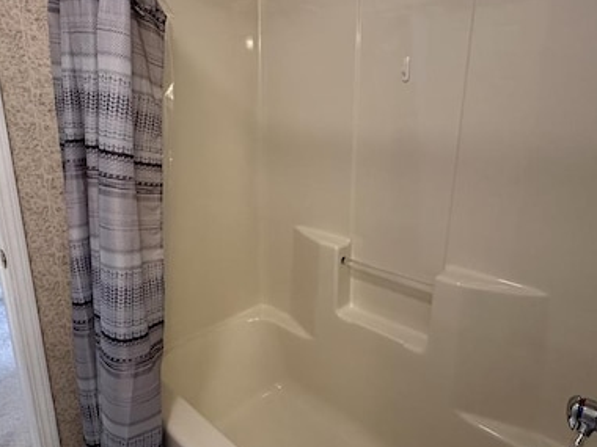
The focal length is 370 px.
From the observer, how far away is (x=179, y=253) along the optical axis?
1.49 m

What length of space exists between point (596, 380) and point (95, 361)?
4.60 ft

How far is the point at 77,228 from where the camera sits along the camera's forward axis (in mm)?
1039

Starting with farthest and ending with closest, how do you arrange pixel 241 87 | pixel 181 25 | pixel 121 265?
1. pixel 241 87
2. pixel 181 25
3. pixel 121 265

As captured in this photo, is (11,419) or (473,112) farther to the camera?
(11,419)

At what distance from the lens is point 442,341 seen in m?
1.19

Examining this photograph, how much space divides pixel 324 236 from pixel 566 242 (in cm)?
80

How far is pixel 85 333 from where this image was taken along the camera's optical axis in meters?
1.10

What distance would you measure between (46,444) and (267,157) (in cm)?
131

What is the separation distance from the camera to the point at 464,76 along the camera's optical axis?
3.43 ft

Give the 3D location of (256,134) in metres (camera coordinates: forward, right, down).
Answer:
(1.64, -0.19, -0.41)

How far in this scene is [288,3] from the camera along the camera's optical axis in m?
1.40

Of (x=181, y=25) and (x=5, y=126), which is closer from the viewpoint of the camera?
(x=5, y=126)

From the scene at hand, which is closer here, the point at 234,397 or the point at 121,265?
the point at 121,265

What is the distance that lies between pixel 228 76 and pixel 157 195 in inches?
28.1

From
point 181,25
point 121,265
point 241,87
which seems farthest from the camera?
point 241,87

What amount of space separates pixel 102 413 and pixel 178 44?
1.21 metres

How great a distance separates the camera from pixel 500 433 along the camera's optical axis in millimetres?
1132

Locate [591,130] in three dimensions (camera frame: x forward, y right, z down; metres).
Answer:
(0.89, 0.72, -0.23)

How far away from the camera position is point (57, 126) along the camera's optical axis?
43.2 inches

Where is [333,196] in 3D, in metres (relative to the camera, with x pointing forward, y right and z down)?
(1.45, 0.14, -0.11)

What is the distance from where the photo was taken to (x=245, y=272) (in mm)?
1752

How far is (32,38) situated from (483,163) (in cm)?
133
